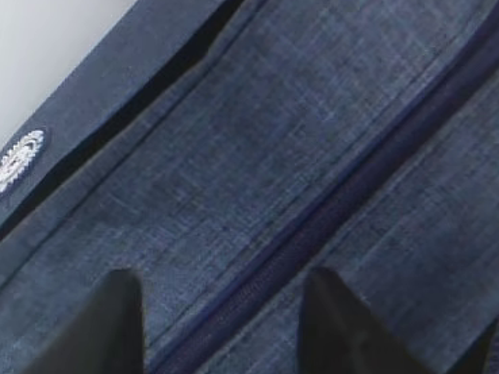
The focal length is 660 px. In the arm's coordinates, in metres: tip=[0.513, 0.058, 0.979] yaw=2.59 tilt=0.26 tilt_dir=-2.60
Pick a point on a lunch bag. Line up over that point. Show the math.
Lunch bag: pixel (317, 110)
Where the gripper would land: (197, 258)
Offset right in the image ≈ 0.027 m
Offset up in the image ≈ 0.038 m
Image right, in the arm's axes = (cos(yaw), sin(yaw)) = (cos(2.59), sin(2.59)) = (-0.852, 0.524)
Image up, in the arm's axes = (-sin(yaw), cos(yaw)) = (-0.524, -0.852)
Move = offset right × image right + offset up × image up = 0.027 × (-0.852, 0.524) + 0.038 × (-0.524, -0.852) = (-0.043, -0.018) m
New position = tip + move = (0.513, 0.058) + (-0.043, -0.018) = (0.470, 0.040) m
Length of the move = √((-0.043)² + (-0.018)²) = 0.047 m
Lined up already (within 0.02 m)? 0.047 ≥ 0.02, so no
